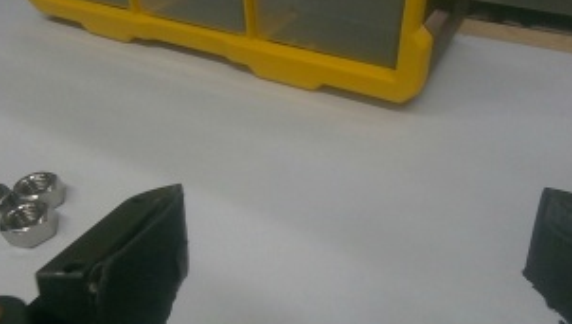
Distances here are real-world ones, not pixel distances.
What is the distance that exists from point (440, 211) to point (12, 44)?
1.318 ft

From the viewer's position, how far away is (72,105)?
0.312 m

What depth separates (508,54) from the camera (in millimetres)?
343

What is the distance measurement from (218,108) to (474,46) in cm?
23.0

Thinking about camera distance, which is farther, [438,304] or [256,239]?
[256,239]

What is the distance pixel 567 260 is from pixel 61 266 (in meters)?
0.088

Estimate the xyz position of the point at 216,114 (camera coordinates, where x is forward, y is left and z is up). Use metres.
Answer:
(0.295, 0.048, 0.033)

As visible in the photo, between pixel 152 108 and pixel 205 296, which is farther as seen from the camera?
pixel 152 108

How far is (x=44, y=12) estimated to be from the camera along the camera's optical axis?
429 millimetres

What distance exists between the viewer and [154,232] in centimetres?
7.8

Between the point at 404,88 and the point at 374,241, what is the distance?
0.117 metres

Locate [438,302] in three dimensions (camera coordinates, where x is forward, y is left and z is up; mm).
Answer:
(173, -67, -62)

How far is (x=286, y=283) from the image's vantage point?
185 mm

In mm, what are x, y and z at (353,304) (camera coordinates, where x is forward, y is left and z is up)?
(175, -30, -62)

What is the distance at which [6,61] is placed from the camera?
37.2 cm

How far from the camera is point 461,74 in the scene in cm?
32.1

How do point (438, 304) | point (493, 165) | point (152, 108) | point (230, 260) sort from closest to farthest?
point (438, 304)
point (230, 260)
point (493, 165)
point (152, 108)

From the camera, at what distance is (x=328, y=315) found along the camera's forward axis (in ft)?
0.564

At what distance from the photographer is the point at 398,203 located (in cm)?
22.1

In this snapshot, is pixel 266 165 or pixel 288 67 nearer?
pixel 266 165

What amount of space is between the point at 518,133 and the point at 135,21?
12.53 inches

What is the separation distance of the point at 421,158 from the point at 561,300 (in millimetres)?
178

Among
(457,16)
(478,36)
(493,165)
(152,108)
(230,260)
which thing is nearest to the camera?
(230,260)
